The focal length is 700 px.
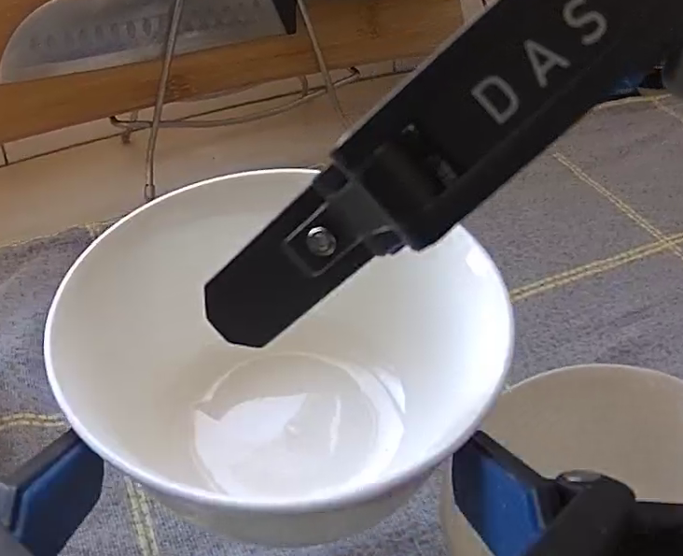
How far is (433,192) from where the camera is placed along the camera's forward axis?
96mm

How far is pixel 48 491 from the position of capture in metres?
0.113

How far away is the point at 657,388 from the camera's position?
0.218 meters

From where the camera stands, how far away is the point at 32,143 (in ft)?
1.589

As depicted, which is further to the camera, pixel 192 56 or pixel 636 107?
pixel 636 107

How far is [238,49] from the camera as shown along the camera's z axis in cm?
42.5

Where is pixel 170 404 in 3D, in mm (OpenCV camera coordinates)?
(-43, 32, 169)

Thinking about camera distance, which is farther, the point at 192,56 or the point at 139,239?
the point at 192,56

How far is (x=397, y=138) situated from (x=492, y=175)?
0.55 inches

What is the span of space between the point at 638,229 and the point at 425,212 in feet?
1.103

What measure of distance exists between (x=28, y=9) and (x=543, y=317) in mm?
343

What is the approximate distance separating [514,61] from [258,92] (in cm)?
46.8

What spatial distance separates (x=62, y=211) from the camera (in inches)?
16.61

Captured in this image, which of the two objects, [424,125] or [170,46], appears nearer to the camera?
[424,125]

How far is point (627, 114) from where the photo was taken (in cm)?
51.4

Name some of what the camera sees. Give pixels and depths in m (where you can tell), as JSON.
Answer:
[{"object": "grey cloth", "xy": [615, 224], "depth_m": 0.391}, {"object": "white bowl", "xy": [279, 357]}]

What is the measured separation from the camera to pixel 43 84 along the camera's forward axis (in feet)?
1.261

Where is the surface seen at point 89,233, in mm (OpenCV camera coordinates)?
(-148, -26, 389)
